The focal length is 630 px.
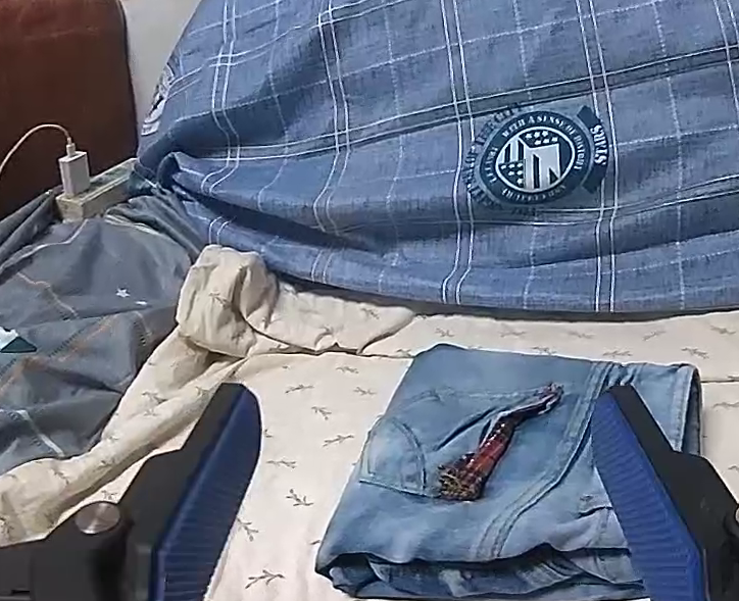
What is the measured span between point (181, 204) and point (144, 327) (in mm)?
243

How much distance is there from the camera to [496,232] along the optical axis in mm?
674

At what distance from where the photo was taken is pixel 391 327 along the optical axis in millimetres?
683

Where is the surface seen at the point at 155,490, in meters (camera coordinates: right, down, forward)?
(-0.034, 0.031, 0.093)

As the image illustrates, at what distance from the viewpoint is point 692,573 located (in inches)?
2.91

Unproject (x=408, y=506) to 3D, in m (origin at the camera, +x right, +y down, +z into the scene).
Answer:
(0.022, 0.127, 0.371)

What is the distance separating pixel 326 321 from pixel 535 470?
365 millimetres

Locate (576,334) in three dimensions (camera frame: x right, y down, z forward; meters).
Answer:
(0.203, 0.036, 0.596)

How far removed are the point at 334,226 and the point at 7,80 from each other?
2.254ft

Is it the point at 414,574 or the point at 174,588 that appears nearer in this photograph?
the point at 174,588

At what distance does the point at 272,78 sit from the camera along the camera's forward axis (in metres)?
0.753

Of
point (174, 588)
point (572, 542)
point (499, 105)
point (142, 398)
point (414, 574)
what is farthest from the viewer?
point (499, 105)

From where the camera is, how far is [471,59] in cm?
67.6

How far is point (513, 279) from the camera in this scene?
0.649m

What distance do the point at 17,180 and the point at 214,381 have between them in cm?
43.4

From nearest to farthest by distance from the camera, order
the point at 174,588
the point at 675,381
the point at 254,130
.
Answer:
the point at 174,588 < the point at 675,381 < the point at 254,130

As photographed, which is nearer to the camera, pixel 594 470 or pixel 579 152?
pixel 594 470

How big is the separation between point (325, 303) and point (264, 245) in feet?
0.348

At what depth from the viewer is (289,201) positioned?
729 mm

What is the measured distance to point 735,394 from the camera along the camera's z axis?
0.455m

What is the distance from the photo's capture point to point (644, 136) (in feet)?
1.979

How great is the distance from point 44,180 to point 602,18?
75.9cm

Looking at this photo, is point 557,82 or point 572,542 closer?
point 572,542
